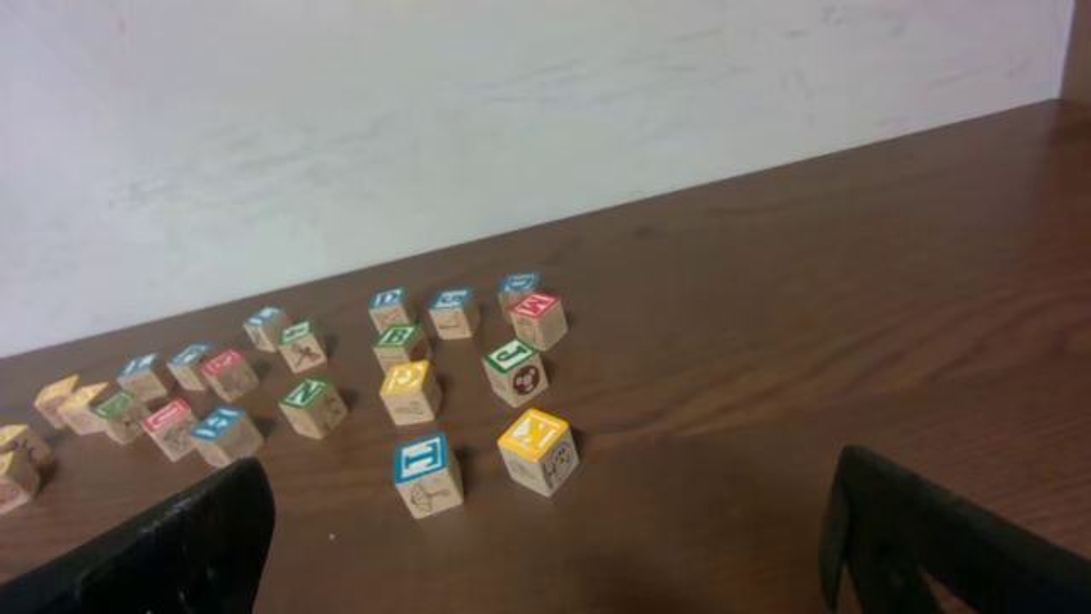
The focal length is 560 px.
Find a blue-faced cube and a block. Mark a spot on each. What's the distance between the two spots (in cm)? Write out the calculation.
Blue-faced cube: pixel (225, 435), depth ≈ 37.7 cm
Block: pixel (536, 444), depth ≈ 29.6 cm
Gap across the image ≈ 21.4 cm
Depth gap = 37.7 - 29.6 = 8.1 cm
Straight-line distance = sqrt(gap across the image^2 + depth gap^2) = sqrt(21.4^2 + 8.1^2) = 22.9 cm
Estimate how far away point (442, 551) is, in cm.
29.0
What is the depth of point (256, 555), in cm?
8.7
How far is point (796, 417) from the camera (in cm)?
30.7
